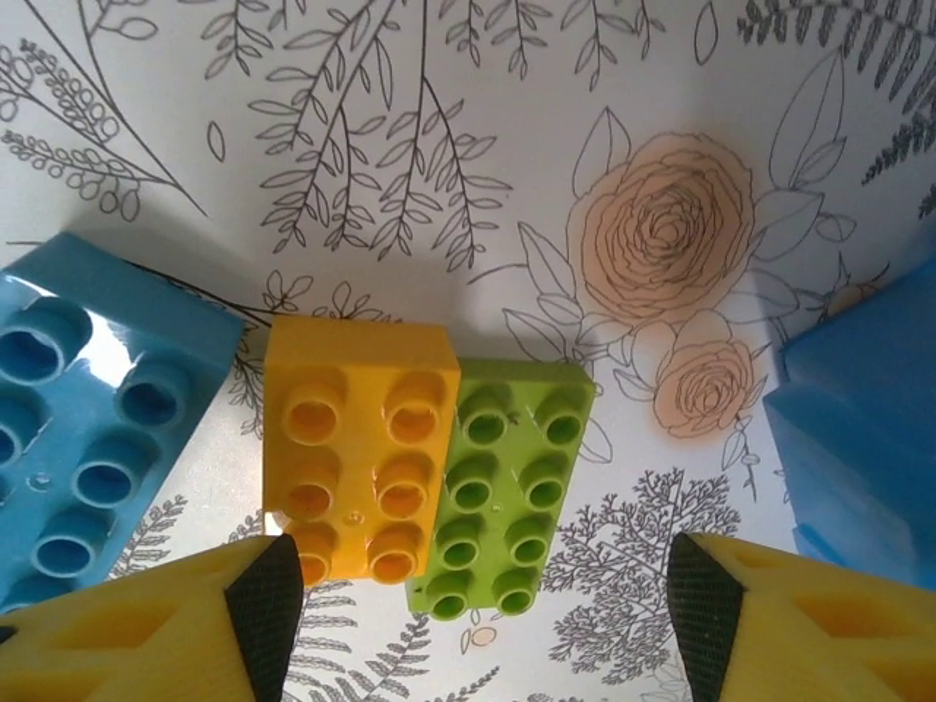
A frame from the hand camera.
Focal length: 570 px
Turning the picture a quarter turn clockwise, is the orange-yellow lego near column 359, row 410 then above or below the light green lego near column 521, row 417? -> above
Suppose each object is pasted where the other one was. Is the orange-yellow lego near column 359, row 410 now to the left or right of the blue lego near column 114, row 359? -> left
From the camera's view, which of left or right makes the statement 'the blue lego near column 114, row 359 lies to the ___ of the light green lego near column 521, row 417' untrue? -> right
